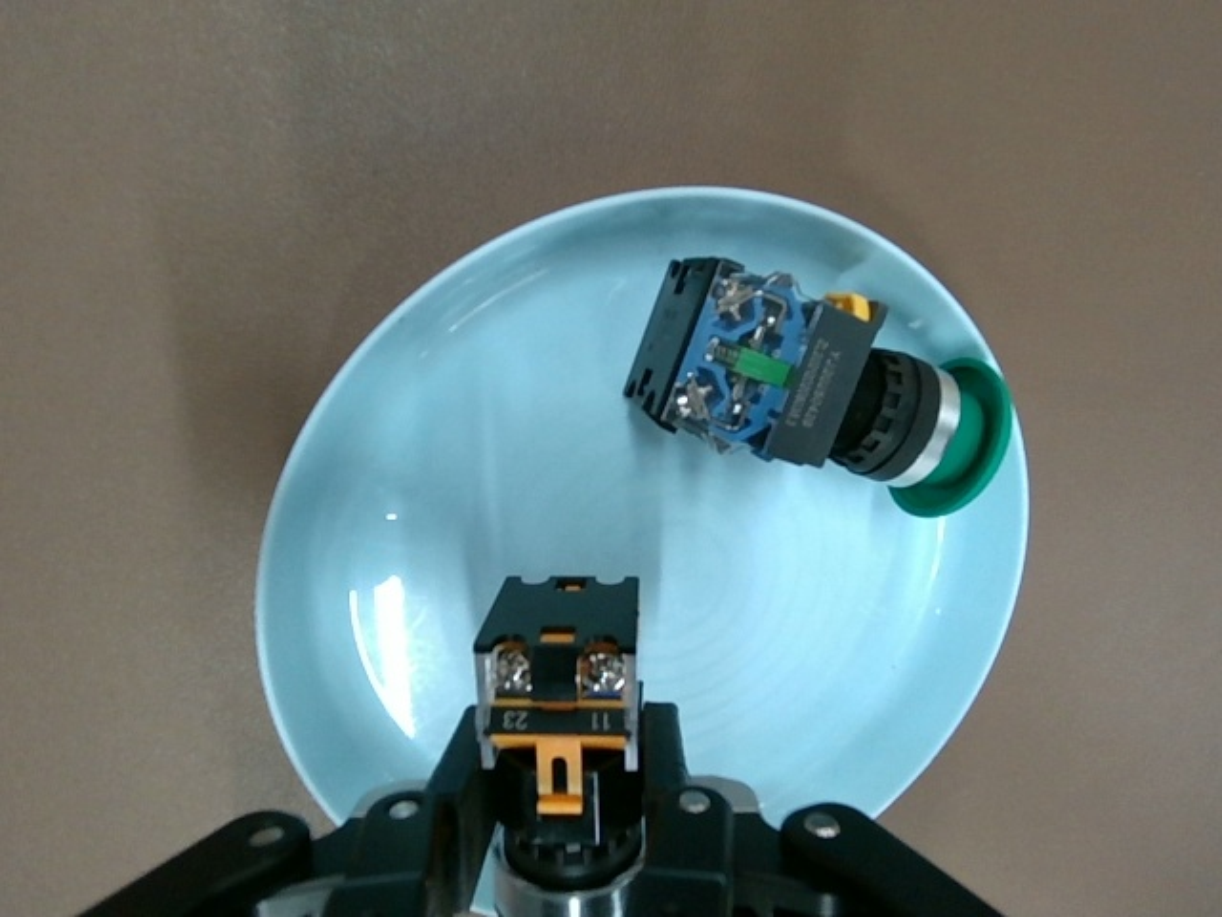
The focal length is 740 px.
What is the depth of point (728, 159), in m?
0.164
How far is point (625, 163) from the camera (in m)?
0.158
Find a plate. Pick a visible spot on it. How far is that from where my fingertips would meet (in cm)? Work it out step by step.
Where the fingertips would meet: at (570, 746), depth: about 16.4 cm
Plate: at (825, 625), depth: about 20.5 cm
Forward = object depth - fingertip depth = 20.5 - 16.4 = 4.1 cm
Right of the fingertips: about 6.8 cm
Down from the fingertips: about -1.8 cm
Straight-line distance = sqrt(forward^2 + right^2 + down^2) = sqrt(4.1^2 + 6.8^2 + (-1.8)^2) = 8.1 cm
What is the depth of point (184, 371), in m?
0.148
